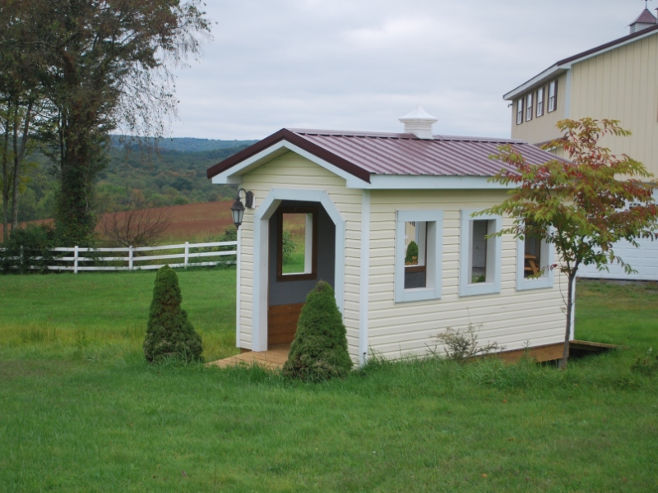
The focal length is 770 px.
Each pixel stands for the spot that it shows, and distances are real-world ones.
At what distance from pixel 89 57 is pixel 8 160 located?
7.73 metres

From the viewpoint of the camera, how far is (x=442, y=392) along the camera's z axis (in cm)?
838

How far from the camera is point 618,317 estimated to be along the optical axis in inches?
639

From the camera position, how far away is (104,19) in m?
27.8

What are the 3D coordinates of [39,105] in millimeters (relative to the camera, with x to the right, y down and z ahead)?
(-11415, -5554, 30125)

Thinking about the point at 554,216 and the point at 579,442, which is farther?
the point at 554,216

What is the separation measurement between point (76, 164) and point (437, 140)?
21369 millimetres

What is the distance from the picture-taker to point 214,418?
743 cm

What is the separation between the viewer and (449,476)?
19.2 feet

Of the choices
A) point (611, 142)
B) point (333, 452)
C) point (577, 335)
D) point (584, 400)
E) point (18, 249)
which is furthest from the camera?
point (18, 249)

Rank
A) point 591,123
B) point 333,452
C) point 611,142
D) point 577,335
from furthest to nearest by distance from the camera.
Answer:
point 611,142
point 577,335
point 591,123
point 333,452

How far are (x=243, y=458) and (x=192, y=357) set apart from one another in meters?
4.22

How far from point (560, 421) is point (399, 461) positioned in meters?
1.93

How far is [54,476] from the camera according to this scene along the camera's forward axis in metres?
5.88

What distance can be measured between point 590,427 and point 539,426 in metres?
0.46

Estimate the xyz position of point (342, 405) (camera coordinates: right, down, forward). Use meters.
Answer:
(0.14, 1.65, 7.93)

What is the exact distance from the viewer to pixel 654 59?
22438 millimetres

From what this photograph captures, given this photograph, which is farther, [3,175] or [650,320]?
[3,175]

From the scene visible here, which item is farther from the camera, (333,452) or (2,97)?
(2,97)

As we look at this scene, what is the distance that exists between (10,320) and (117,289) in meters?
6.26

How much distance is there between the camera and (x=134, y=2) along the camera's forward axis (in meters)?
27.9

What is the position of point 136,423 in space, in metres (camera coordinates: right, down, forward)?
(-1.85, 1.70, 7.35)

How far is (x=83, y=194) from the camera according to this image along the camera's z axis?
30.4 m
